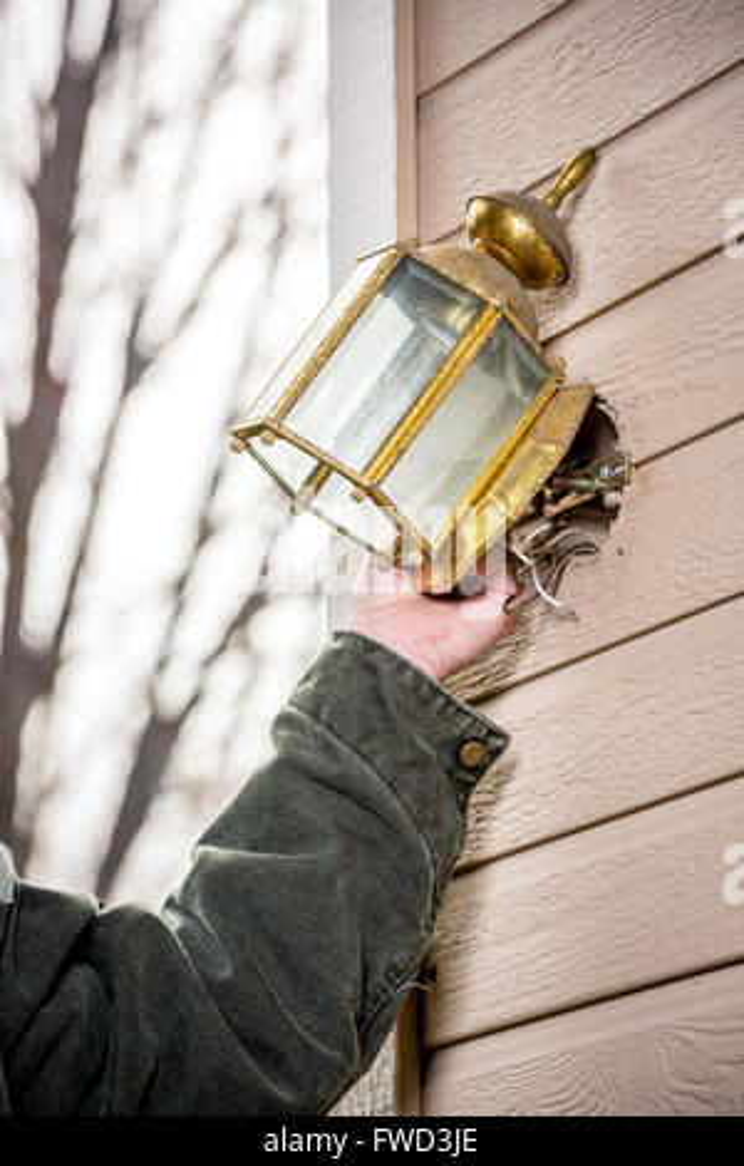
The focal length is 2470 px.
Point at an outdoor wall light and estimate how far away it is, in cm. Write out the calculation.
Pixel: (435, 393)
Edge pixels: (350, 532), (589, 150)
Size in pixels = √((589 − 350)² + (532 − 150)²) = 451 px
Real size ≈ 26.0 cm
Distance from the camera = focal length × real size ÷ size in pixels = 2470 × 26.0 ÷ 451 = 142.4 cm
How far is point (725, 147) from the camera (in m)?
1.519
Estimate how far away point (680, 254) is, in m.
1.517
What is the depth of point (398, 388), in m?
1.407
